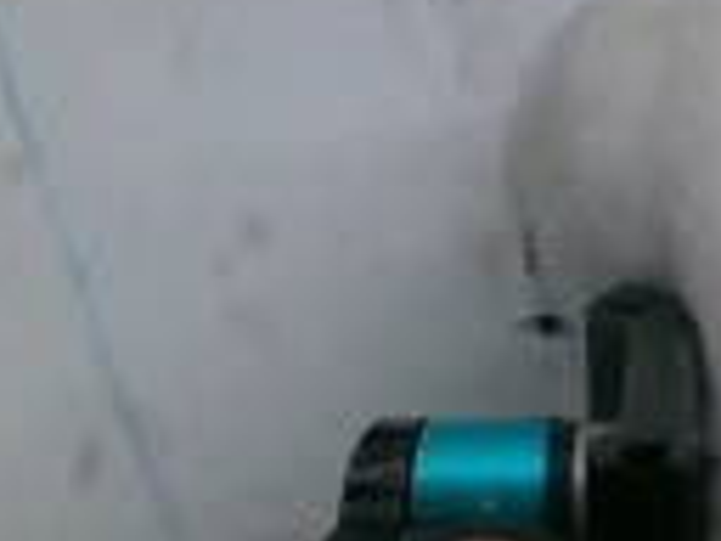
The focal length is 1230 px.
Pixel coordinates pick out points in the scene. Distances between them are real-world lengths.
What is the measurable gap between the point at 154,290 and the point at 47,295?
0.035 ft

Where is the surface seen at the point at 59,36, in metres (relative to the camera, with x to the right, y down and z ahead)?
(-0.035, -0.028, 0.168)

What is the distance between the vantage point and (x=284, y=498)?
131mm

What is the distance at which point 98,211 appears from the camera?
152 mm

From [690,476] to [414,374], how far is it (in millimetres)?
65

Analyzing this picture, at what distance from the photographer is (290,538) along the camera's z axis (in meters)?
0.13

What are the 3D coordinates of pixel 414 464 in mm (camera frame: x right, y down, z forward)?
(4, 14, 86)

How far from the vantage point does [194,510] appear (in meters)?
0.13

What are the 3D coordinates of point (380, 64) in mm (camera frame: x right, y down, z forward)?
(3, -27, 169)

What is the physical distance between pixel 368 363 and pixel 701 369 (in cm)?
5.5

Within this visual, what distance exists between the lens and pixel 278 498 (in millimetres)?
131

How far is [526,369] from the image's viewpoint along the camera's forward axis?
5.54 inches

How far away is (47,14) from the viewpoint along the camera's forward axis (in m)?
0.17

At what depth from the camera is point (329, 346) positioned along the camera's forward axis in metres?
0.14

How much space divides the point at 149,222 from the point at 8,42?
0.03 m

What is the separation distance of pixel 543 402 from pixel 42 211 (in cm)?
6.0

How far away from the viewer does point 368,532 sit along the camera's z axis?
0.09 meters

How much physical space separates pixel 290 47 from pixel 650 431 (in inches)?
3.98
